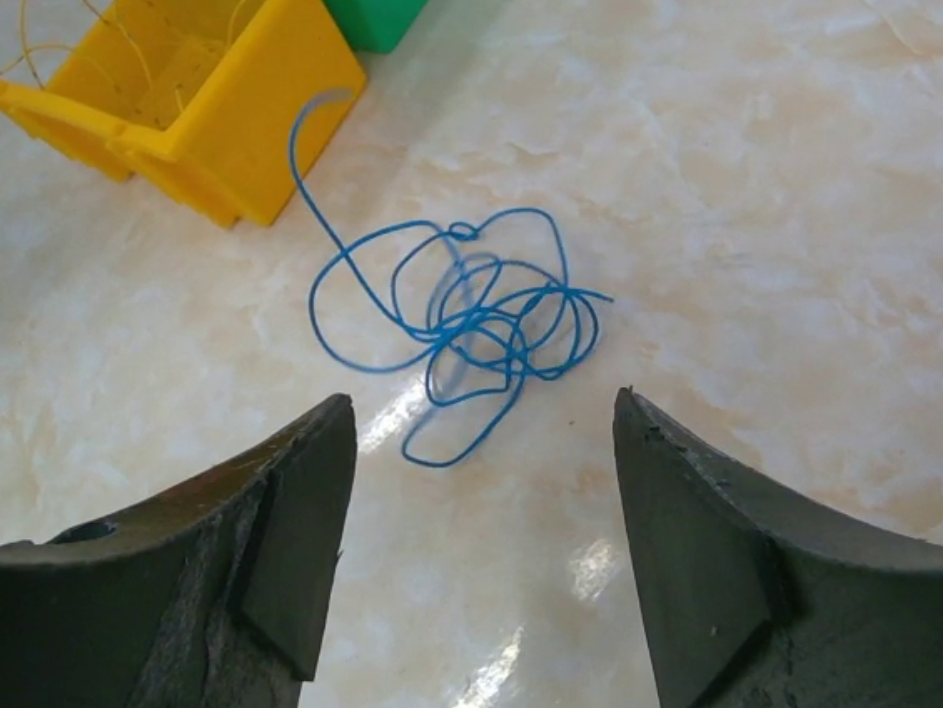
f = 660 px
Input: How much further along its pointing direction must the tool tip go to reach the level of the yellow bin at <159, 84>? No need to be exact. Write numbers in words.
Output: two hundred ninety millimetres
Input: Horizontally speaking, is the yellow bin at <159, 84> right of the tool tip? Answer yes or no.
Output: no
